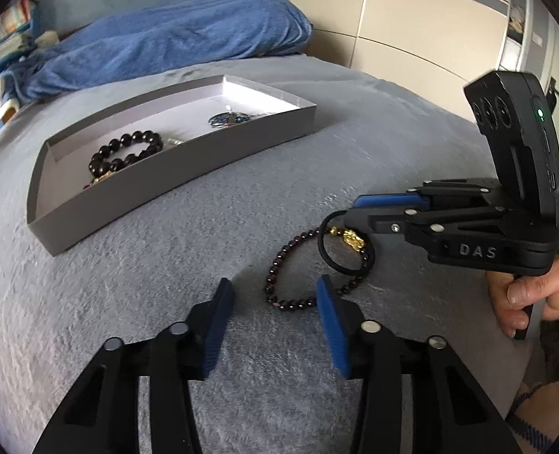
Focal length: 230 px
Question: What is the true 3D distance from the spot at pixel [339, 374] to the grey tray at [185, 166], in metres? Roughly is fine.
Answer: 0.17 metres

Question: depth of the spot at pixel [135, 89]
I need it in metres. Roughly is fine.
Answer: 0.39 metres

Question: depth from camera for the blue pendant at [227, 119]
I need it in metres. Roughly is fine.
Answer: 0.25 metres

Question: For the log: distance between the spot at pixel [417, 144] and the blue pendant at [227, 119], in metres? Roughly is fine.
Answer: 0.28 metres

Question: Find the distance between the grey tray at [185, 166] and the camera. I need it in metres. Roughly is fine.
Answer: 0.16 metres

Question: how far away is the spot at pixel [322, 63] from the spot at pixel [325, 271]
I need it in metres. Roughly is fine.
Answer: 0.96 metres

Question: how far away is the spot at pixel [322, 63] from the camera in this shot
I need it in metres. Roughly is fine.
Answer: 0.77 metres

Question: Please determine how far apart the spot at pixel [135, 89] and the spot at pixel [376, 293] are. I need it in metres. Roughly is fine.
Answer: 0.58 metres

